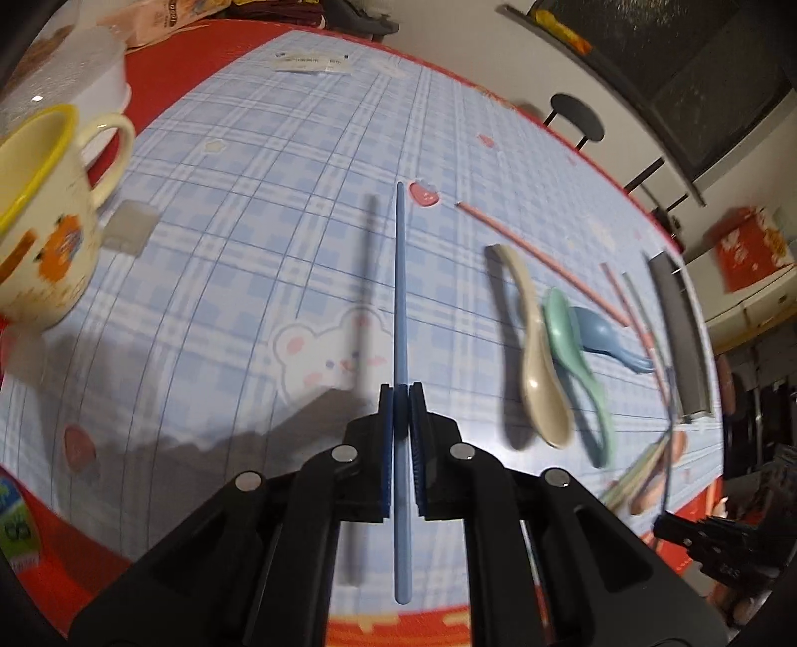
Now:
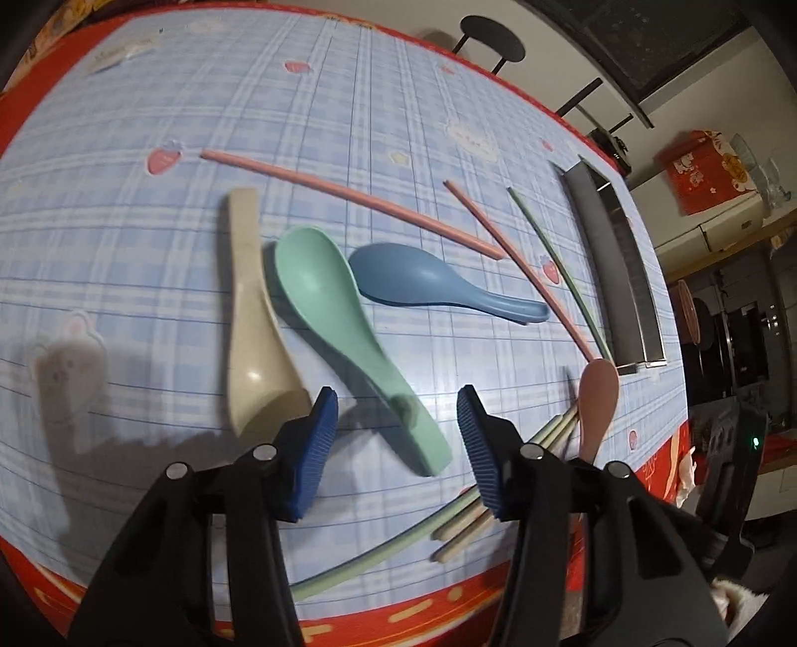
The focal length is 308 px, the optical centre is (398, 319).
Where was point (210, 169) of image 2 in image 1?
[468, 219]
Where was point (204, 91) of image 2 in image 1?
[430, 141]
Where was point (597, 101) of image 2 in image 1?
[659, 180]
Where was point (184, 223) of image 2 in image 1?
[462, 259]
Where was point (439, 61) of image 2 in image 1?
[565, 151]
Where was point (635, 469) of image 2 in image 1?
[685, 502]
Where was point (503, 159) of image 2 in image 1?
[618, 248]
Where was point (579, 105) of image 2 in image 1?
[643, 183]
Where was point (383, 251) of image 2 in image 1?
[583, 312]
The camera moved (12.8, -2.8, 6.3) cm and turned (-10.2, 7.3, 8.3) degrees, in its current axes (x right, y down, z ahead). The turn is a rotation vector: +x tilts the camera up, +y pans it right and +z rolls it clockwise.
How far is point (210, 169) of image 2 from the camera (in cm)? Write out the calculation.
Same point in image 1: (468, 219)
Lens distortion: too large to triangulate
Estimated depth ≈ 14.7 cm
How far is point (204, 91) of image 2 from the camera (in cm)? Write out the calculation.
Same point in image 1: (430, 141)
Lens distortion: too large to triangulate
Estimated depth ≈ 15.7 cm
